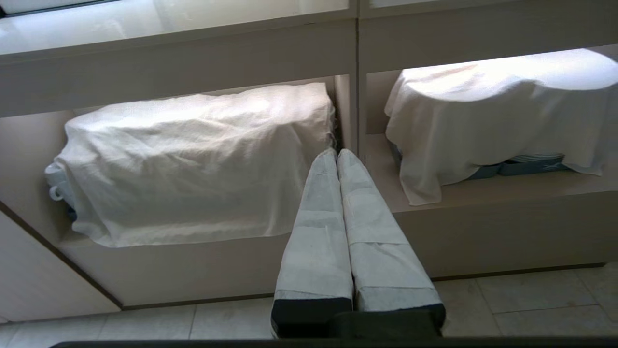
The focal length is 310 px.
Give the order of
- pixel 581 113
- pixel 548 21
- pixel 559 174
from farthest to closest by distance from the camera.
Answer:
pixel 559 174 > pixel 581 113 > pixel 548 21

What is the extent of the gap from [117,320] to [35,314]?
0.890 ft

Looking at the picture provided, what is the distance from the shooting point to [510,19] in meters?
0.489

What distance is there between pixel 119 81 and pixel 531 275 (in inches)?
51.47

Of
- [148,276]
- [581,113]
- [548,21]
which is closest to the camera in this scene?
[548,21]

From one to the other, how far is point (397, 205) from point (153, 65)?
0.638 metres

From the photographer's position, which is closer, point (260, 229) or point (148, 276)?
point (260, 229)

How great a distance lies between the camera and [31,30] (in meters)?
0.584

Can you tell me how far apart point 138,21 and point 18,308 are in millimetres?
1092

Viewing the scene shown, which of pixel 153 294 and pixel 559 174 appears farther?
pixel 153 294

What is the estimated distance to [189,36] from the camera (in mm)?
484

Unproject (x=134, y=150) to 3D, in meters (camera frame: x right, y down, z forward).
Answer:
(-0.463, -0.075, 0.822)

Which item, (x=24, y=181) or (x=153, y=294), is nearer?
(x=24, y=181)

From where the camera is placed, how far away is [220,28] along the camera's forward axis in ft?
1.566

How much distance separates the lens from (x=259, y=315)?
3.521ft

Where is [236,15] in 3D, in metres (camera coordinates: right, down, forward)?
(-0.119, -0.260, 0.499)

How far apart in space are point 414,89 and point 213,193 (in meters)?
0.572

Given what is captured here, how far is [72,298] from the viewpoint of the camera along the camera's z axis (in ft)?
3.357

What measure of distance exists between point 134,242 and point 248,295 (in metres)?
0.425

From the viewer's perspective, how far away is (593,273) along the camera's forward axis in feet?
3.475

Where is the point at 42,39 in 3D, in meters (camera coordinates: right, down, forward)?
(-0.453, -0.235, 0.528)

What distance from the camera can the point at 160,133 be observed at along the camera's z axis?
837 millimetres

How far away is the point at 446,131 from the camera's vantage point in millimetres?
760
